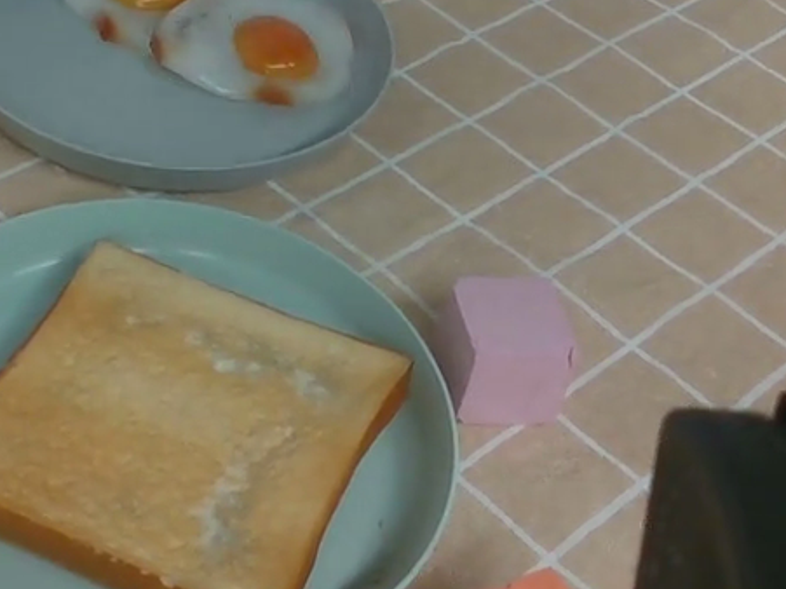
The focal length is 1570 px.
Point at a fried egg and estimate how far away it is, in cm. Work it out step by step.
Position in the image: (257, 44)
Edge pixels: (155, 32), (350, 58)
Span in pixels = √((350 - 155)² + (58 - 32)²) = 197 px
Physical span ≈ 8.3 cm
Depth = focal length × physical span / span in pixels = 1570 × 8.3 / 197 = 66.1 cm
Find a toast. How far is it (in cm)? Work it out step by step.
Position in the image: (155, 448)
Edge pixels: (12, 359), (333, 511)
Span in pixels = √((333 - 12)² + (511 - 359)²) = 355 px
Physical span ≈ 11.1 cm
Depth = focal length × physical span / span in pixels = 1570 × 11.1 / 355 = 49.1 cm
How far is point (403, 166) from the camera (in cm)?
62.4
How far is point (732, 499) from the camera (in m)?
0.098
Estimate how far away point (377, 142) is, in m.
0.635
